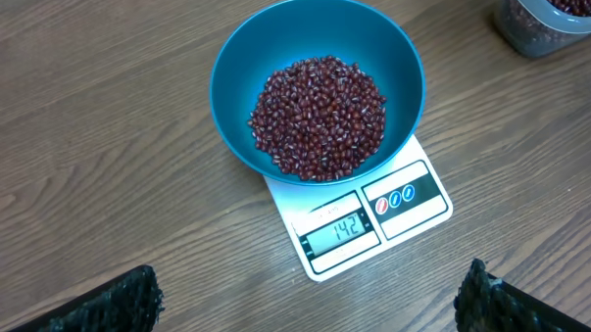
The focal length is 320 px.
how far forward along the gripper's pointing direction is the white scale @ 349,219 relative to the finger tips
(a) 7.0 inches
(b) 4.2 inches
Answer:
a
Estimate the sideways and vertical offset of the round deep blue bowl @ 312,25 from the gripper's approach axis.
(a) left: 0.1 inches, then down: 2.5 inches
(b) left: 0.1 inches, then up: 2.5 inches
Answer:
b
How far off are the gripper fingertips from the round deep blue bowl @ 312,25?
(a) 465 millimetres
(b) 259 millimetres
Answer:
b
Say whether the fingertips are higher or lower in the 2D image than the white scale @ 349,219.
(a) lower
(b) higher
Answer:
a
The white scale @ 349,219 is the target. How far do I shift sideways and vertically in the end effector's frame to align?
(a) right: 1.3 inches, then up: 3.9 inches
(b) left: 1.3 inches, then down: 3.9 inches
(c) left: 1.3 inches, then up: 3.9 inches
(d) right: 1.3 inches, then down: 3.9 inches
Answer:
d
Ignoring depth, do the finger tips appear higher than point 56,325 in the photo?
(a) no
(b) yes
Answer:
b
